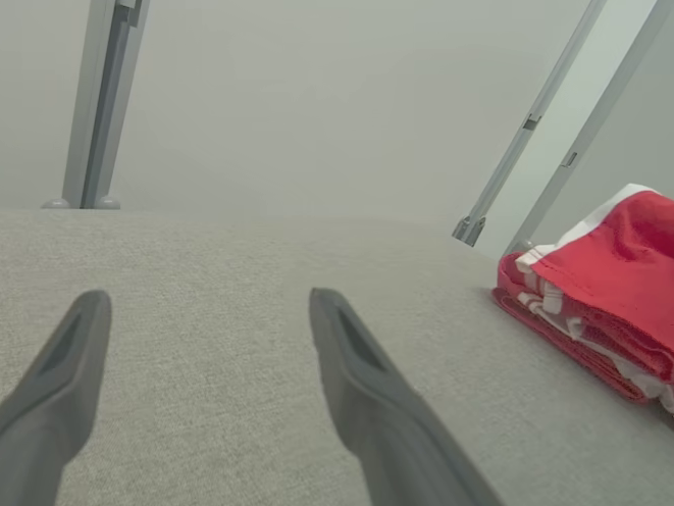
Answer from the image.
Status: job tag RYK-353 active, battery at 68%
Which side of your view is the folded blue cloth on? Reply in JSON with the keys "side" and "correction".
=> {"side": "right", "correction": "The folded cloth is red and white, not blue."}
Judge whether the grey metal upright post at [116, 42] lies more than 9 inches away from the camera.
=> Yes
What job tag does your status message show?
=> Job tag RYK-353
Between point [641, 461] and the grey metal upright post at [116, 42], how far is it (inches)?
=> 24.3 inches
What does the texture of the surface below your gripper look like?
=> It has a fine, speckled grey texture, like woven fabric.
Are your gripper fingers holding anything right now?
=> No, there is nothing between my gripper fingers.
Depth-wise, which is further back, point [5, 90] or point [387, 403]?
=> Point [5, 90]
